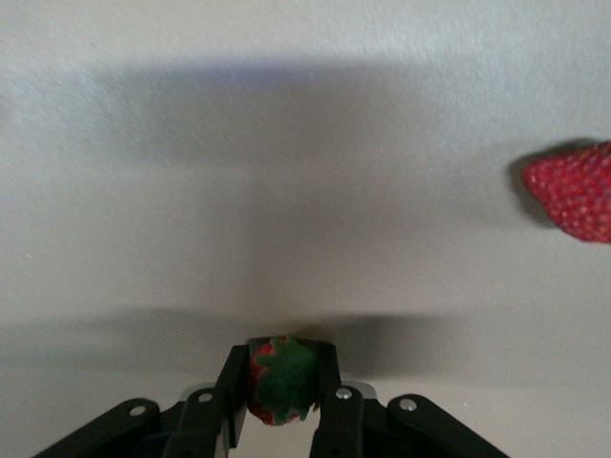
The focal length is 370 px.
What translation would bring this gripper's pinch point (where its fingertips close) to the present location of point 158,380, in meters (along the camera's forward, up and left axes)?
(0.008, -0.011, 0.059)

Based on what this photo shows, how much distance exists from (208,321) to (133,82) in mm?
97

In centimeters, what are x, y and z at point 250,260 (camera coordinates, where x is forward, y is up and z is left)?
(14.6, -1.2, 2.3)

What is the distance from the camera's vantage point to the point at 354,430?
0.09 m

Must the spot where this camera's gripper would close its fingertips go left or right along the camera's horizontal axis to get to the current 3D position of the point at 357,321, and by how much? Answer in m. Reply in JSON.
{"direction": "right", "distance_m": 0.031}

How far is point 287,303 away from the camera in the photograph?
151mm

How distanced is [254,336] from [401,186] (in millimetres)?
87

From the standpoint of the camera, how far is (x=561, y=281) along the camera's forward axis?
135mm

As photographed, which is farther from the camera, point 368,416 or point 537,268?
point 537,268

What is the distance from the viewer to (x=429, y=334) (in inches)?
5.85

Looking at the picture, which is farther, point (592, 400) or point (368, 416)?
point (592, 400)

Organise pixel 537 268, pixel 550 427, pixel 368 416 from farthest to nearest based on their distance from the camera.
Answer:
pixel 550 427 → pixel 537 268 → pixel 368 416

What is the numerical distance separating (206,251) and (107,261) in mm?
44

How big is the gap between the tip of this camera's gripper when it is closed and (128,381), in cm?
7.6

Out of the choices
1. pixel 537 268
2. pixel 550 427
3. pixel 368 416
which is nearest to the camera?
pixel 368 416

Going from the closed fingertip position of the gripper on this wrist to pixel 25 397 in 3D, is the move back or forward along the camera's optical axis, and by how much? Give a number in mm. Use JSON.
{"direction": "forward", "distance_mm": 21}

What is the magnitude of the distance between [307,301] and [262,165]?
0.06 meters

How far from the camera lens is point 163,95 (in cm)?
12.7

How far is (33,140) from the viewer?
0.14m

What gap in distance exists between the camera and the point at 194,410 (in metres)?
0.11

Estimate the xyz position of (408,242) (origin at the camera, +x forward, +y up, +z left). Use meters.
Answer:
(0.136, -0.005, -0.037)

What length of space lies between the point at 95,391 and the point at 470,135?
20.0 cm

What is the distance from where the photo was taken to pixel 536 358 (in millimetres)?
147

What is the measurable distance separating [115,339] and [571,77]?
0.660 feet

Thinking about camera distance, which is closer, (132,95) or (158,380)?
(132,95)

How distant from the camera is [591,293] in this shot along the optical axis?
135 millimetres

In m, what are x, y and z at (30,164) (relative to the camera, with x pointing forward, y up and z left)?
(0.141, 0.025, 0.107)
